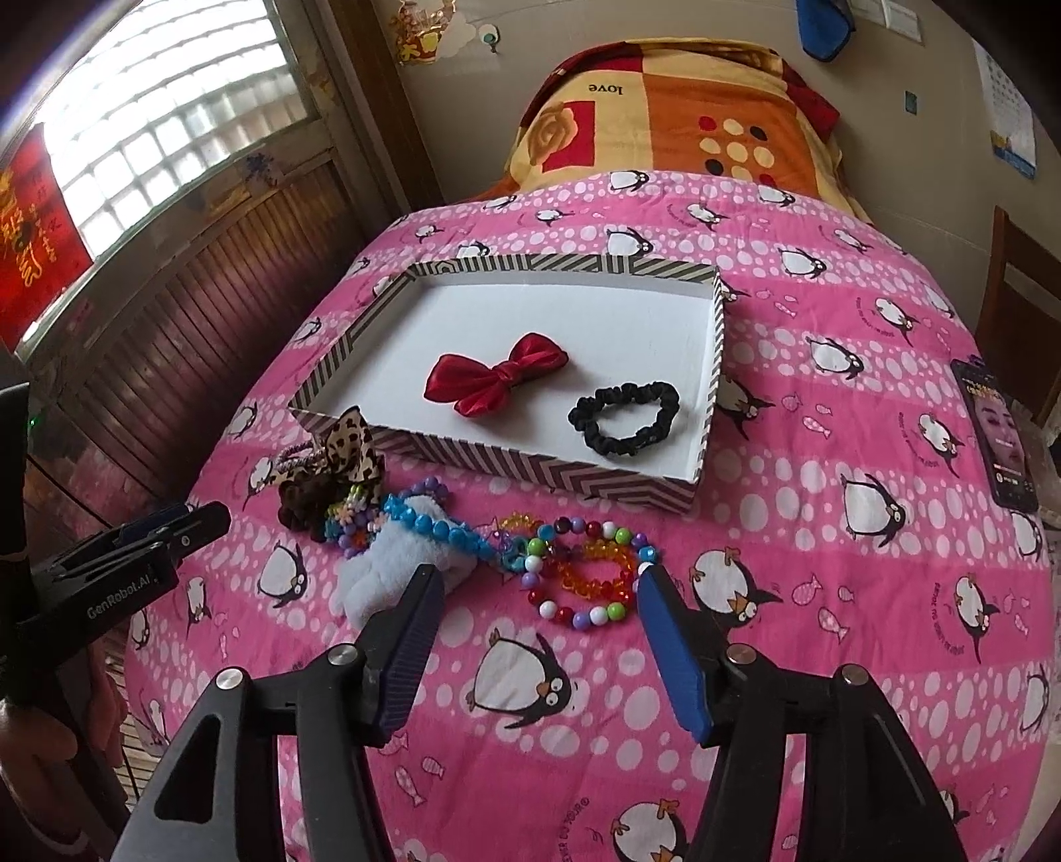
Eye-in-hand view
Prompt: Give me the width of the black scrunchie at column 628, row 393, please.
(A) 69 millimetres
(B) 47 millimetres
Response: A

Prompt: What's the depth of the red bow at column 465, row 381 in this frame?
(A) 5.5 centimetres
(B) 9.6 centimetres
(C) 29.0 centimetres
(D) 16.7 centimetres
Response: C

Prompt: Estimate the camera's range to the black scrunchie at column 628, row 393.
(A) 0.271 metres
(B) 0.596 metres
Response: A

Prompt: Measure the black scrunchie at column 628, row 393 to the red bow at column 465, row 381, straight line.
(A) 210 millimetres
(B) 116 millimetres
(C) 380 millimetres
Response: B

